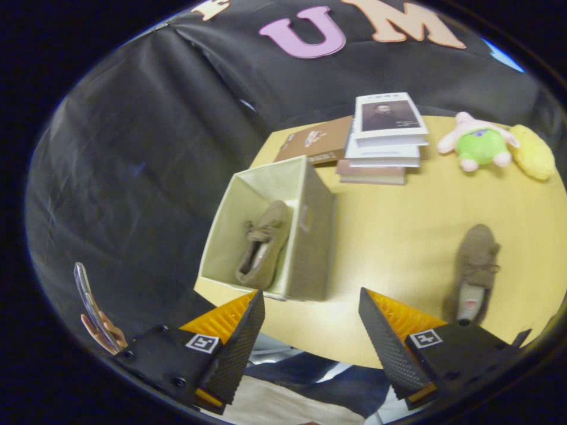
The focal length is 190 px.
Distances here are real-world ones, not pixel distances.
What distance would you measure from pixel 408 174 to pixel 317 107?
66.7 cm

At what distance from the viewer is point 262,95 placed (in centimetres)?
83.8

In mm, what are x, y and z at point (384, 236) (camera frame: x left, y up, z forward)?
(-204, -55, 353)

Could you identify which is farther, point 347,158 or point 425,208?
point 347,158

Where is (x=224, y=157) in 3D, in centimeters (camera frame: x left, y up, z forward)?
(30.2, 31.2, 91.2)

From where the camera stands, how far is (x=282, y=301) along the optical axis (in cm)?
39.9

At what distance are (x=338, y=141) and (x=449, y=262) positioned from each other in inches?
16.51

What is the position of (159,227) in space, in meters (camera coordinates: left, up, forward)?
(0.515, -0.062, 0.676)

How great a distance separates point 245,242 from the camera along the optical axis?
446 millimetres

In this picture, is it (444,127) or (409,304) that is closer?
(409,304)

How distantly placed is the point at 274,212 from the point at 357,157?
243 millimetres

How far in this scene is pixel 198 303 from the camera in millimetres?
793

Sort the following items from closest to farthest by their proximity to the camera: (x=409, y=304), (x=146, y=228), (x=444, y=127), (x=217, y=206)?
1. (x=409, y=304)
2. (x=444, y=127)
3. (x=146, y=228)
4. (x=217, y=206)

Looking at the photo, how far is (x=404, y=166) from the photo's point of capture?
1.182 ft

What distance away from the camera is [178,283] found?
0.728 m

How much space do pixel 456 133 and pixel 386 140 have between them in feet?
0.670

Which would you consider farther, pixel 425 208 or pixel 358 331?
pixel 425 208

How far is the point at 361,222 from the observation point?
1.306ft

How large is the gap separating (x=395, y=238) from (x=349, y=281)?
135 millimetres

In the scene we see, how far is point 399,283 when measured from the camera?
286 millimetres

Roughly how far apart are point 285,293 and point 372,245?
222 mm

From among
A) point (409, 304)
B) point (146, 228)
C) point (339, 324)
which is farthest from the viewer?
point (146, 228)

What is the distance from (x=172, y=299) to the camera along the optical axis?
688mm
